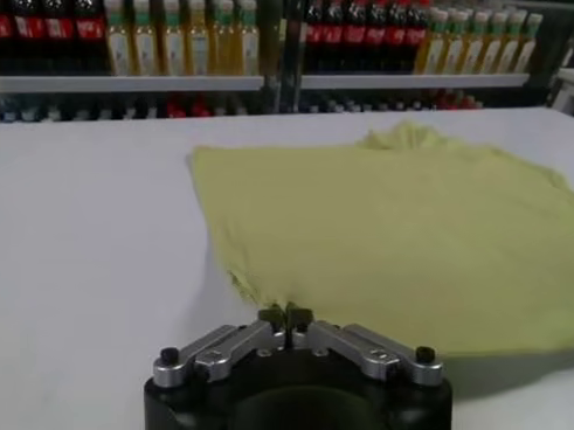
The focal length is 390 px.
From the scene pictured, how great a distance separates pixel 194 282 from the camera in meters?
0.35

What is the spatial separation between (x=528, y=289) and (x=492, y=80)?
125.3cm

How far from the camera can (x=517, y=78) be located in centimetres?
143.2

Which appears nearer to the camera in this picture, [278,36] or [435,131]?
[435,131]

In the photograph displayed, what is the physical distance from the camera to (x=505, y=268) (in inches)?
15.99

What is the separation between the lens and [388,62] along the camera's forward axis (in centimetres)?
128.4

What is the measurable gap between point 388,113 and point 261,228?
0.46m

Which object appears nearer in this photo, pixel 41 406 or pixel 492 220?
pixel 41 406

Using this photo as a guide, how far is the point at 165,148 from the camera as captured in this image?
556 millimetres

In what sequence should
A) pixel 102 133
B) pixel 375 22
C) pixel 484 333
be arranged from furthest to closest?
1. pixel 375 22
2. pixel 102 133
3. pixel 484 333

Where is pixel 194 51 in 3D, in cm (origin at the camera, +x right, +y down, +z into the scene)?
(-26.3, -46.0, 107.8)

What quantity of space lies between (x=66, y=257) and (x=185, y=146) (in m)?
0.27

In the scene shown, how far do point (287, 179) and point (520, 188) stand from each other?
0.33m

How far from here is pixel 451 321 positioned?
1.074ft

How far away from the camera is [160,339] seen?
0.29 m

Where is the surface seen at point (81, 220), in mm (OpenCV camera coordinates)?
(-223, 6, 401)

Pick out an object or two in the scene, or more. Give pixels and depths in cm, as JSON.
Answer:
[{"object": "T-shirt", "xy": [413, 221], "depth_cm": 46.0}]

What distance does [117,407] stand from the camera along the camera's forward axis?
24.5 cm
